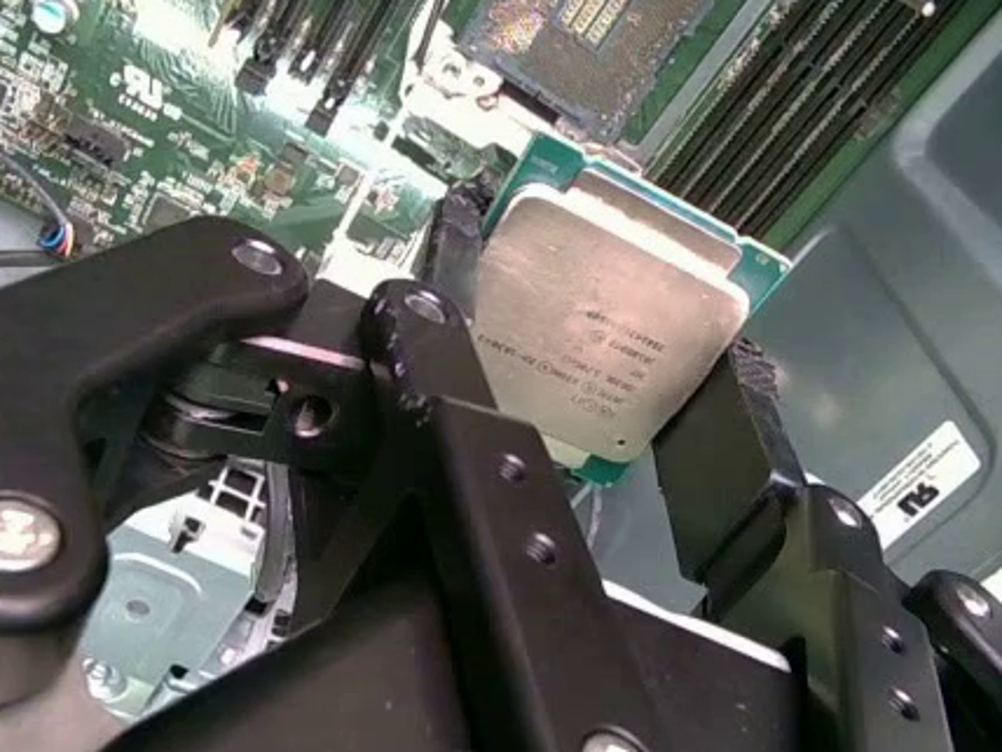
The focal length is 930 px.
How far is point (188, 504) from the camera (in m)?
0.245
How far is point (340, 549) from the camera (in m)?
0.100
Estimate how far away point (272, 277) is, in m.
0.105
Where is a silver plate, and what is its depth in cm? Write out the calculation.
Position in the image: (598, 333)
Edge pixels: (481, 267), (696, 387)
Size in pixels = √((696 - 481)² + (387 - 267)²) = 246 px
True size ≈ 4.1 cm
Depth = focal length · true size / size in pixels = 930 · 4.1 / 246 = 15.5 cm
